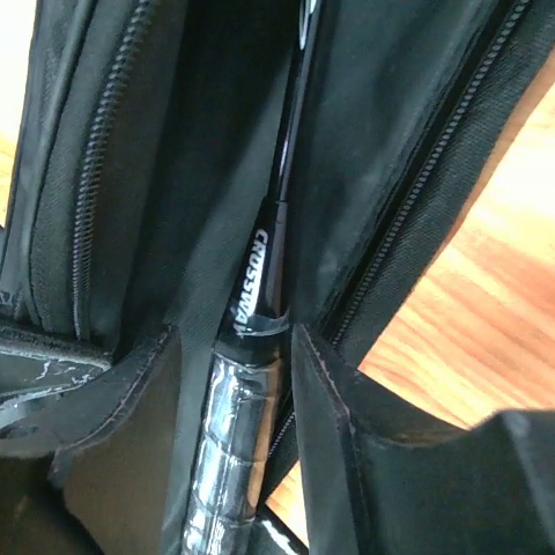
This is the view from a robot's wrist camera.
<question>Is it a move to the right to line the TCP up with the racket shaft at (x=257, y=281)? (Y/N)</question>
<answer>Y.</answer>
